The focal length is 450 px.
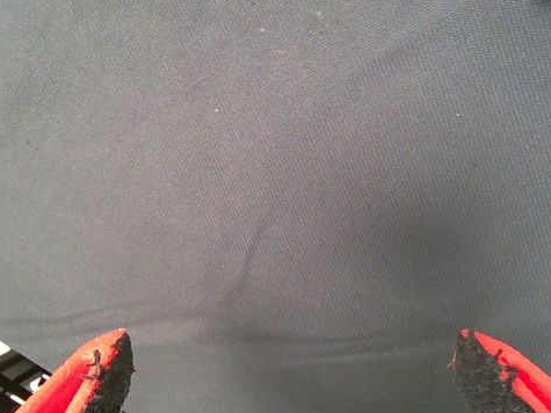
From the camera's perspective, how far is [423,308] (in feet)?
0.501

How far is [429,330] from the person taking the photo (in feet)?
0.504

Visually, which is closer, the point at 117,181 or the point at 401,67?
the point at 401,67

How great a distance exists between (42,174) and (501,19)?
15.9 centimetres

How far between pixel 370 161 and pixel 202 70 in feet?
0.203

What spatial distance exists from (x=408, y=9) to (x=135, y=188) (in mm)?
105

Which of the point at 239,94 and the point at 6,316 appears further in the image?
the point at 6,316

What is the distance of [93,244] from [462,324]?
0.136 metres

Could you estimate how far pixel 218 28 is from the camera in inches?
5.69

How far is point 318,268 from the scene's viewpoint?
15.6 cm

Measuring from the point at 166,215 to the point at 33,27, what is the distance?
3.08 inches

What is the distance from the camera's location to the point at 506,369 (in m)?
0.080

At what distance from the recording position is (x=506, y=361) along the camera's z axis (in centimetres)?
8.1

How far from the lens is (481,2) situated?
0.434 feet

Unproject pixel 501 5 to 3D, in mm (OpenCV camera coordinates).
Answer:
(63, -56, 132)

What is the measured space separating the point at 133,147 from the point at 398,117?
89mm

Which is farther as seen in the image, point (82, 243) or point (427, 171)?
point (82, 243)

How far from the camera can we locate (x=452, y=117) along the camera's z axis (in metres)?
0.140

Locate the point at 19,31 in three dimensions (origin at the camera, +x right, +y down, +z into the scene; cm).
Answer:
(-8.9, -6.0, 15.4)

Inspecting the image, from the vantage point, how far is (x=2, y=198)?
0.169 metres

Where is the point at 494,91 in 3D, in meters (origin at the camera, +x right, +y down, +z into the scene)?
(0.064, -0.034, 0.136)
